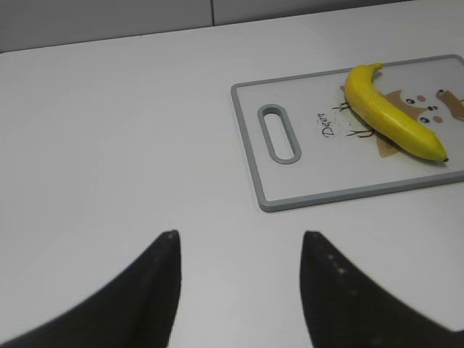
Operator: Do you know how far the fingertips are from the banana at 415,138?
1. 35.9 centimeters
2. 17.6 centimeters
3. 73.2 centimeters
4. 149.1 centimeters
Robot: 1.
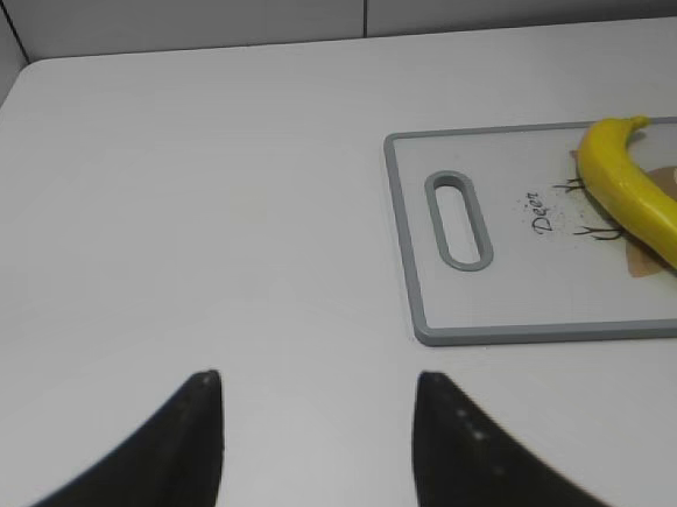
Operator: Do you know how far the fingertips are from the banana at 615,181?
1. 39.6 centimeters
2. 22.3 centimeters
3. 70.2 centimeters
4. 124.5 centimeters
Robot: 1.
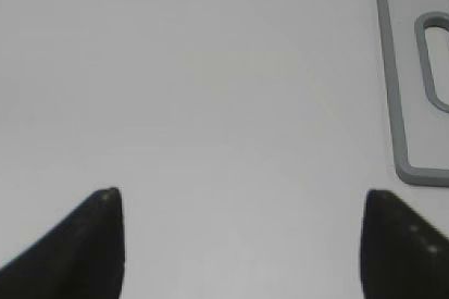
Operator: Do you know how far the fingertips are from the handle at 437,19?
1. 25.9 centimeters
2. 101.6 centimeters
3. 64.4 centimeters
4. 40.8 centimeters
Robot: 4.
